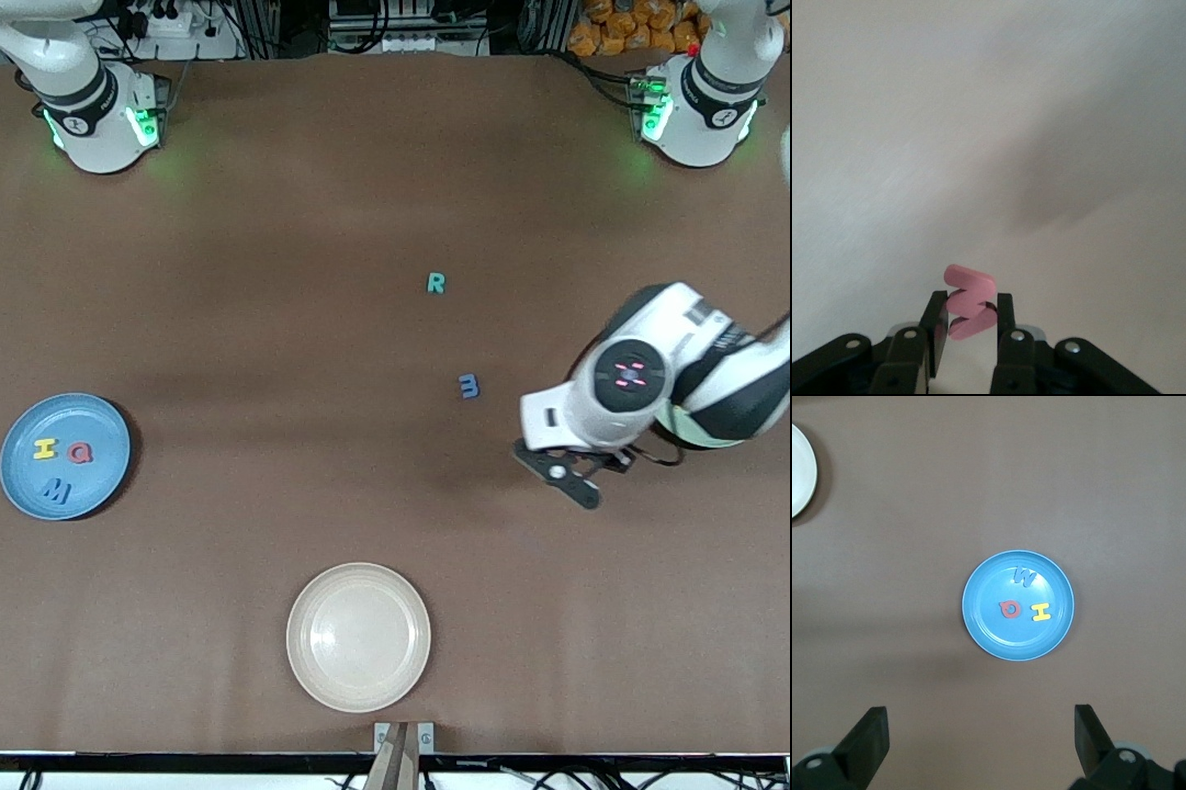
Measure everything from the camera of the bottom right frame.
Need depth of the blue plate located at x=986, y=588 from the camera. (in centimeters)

57.9 cm.

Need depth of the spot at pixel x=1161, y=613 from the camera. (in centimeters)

56.5 cm.

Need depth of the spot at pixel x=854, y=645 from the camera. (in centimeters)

61.2 cm.

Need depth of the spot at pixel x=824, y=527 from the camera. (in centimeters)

60.6 cm.

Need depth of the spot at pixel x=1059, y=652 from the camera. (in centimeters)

58.2 cm.

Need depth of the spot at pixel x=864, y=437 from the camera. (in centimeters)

59.1 cm.

